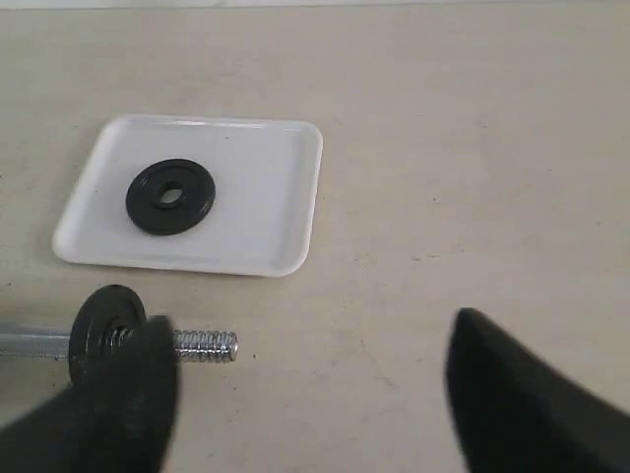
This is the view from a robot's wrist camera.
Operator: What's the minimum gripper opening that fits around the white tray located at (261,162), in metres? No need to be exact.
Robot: About 0.26 m across.
